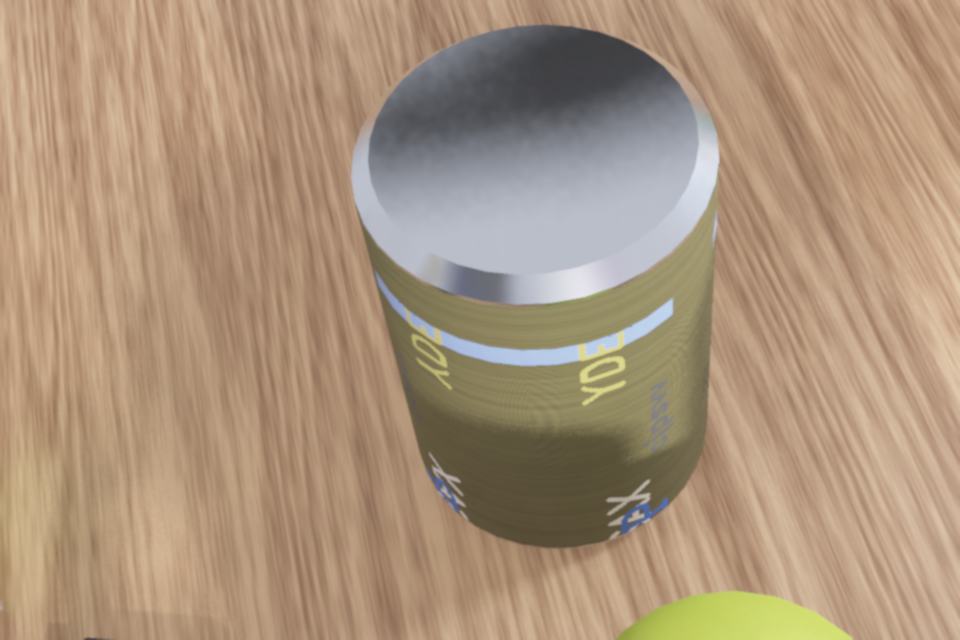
Operator: Distance of the point at (566, 385) from the lens? Measure in centimetres.
Robot: about 30.6 cm
Operator: How much is the distance from the can @ (546, 276) to the point at (566, 385)? Measure in centimetres.
Robot: about 3.3 cm
Operator: Give the depth of the can @ (546, 276) relative to the camera. Measure in centimetres.
Robot: about 28.2 cm
Operator: Guess how far the point at (92, 151) is from the lens. Measure in centimetres.
Robot: about 46.3 cm
Operator: Does the point at (592, 495) lie beyond 20 cm of the camera?
Robot: yep
Operator: Relative to the camera, is the point at (266, 27) nearer than the point at (16, 602)?
Robot: nope
Operator: I want to know how far the point at (638, 108) is from the camera. Measure in centimetres.
Robot: about 30.3 cm
Operator: Please determine how far apart the point at (266, 27) and the point at (92, 151) are. Measure in centimetres.
Robot: about 7.0 cm
